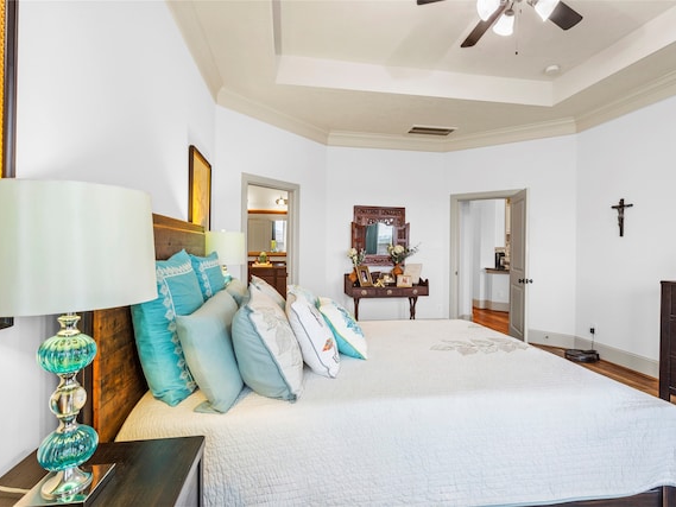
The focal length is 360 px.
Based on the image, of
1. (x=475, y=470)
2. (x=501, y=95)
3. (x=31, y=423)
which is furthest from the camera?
(x=501, y=95)

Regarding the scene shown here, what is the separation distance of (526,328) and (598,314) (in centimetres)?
76

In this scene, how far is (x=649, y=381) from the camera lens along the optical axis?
126 inches

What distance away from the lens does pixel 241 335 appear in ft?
4.59

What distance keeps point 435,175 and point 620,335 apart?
9.43ft

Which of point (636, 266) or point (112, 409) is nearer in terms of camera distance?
point (112, 409)

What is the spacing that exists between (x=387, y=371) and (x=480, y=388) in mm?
431

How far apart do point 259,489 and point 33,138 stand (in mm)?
1324

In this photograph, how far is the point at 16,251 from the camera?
708 mm

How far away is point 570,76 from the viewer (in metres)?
3.60

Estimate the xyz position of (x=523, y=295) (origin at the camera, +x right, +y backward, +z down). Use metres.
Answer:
(2.26, -4.28, 0.51)

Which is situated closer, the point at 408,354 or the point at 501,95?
the point at 408,354

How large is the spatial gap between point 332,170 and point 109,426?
400 centimetres

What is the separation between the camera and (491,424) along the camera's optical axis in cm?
137

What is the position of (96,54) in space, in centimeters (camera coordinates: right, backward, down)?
(-94, -144, -78)

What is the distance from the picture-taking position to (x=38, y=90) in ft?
3.69

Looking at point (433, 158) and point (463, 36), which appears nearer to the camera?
point (463, 36)

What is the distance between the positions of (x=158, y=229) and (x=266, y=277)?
13.8ft

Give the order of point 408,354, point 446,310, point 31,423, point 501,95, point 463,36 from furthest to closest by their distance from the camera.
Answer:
point 446,310 > point 501,95 > point 463,36 > point 408,354 > point 31,423

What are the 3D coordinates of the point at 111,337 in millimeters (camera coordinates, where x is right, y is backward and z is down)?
(-776, -1265, 289)

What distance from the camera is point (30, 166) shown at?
1.08 metres

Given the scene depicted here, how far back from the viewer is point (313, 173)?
458cm

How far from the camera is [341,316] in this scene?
2.04 metres
